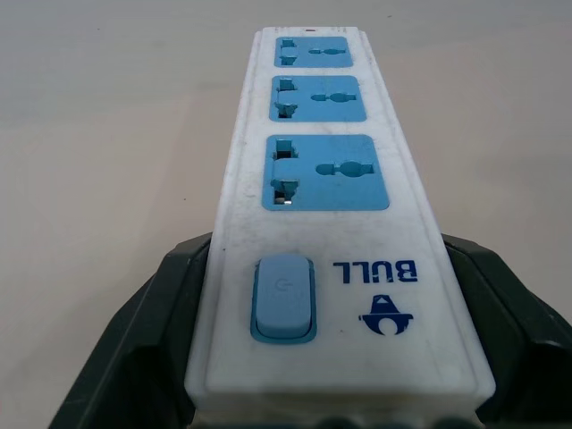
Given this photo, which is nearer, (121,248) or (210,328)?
(210,328)

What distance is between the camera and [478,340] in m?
0.067

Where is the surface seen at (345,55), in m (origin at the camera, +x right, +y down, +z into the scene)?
(0.025, -0.069, 0.151)

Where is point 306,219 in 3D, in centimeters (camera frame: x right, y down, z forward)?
(0.5, 0.1, 8.6)

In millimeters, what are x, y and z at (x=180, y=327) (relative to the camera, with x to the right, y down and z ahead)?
(-20, 21, 65)

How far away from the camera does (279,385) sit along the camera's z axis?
0.061 metres

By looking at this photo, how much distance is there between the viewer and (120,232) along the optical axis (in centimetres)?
12.5

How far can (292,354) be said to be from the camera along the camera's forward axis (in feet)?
0.213

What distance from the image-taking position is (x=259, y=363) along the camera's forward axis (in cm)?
6.4

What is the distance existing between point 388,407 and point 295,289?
2.7 cm

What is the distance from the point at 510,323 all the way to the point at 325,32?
6.03 inches

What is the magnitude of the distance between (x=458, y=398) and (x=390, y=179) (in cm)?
5.5

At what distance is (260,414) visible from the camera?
65mm

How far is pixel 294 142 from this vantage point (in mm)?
109

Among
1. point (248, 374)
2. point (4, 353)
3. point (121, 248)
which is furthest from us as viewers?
point (121, 248)

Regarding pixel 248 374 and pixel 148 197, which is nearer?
pixel 248 374

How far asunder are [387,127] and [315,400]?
0.282 ft

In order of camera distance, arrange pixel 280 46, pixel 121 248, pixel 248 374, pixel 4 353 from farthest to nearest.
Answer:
pixel 280 46, pixel 121 248, pixel 4 353, pixel 248 374

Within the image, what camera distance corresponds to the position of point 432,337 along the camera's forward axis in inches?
2.61

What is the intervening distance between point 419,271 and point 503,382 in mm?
25

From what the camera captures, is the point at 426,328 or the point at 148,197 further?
the point at 148,197

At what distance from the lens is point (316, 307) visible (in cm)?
7.1

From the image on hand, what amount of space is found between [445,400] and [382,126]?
8.2 centimetres
